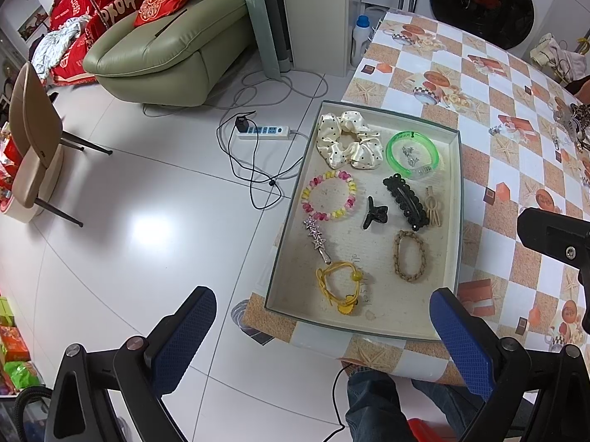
Input: How far from the camera would you say the cream dotted scrunchie at x=364, y=152 is? Round it.
Output: 0.32 m
Input: i wonder if the cream dotted scrunchie at x=364, y=152 is wider than 0.03 m
Reply YES or NO.
Output: YES
Input: What depth does the camera see the power strip at x=267, y=132 at? Round it.
Output: 1.02 m
